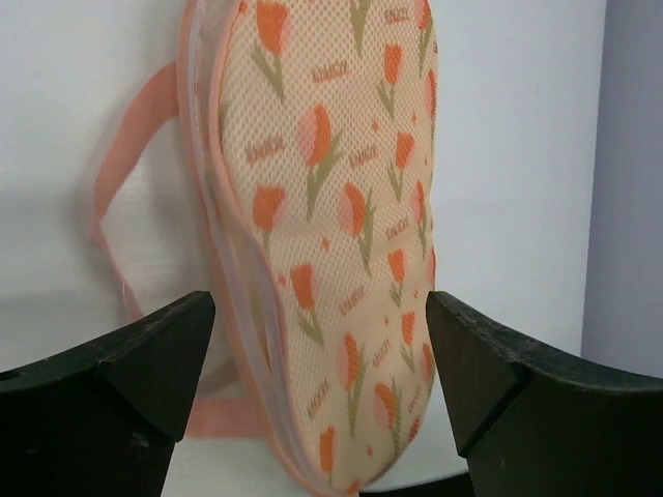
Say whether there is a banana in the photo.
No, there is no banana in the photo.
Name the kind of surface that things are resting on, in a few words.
A plain white surface.
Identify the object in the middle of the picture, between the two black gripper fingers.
It is a cream-colored bag with an orange tulip pattern and peach-pink trim.
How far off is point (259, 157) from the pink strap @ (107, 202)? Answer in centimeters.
8.2 cm.
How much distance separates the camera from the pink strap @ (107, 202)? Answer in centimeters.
18.7 cm.
